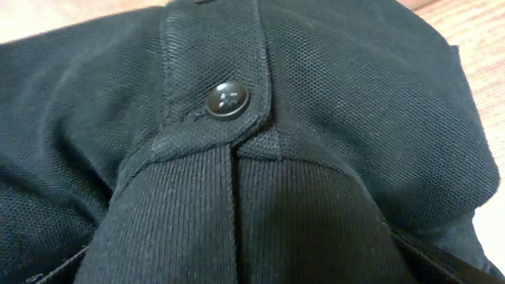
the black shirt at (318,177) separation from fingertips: 4.0 cm
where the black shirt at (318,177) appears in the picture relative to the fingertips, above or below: above
